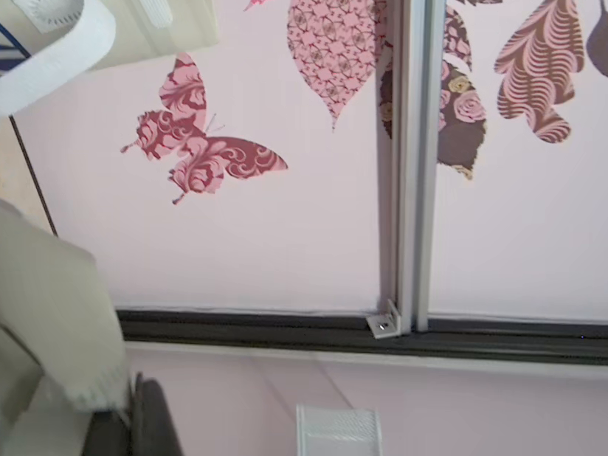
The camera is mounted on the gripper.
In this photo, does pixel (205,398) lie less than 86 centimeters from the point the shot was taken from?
yes
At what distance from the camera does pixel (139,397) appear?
9 centimeters
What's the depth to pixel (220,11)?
47 centimeters
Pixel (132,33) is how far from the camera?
21 centimeters
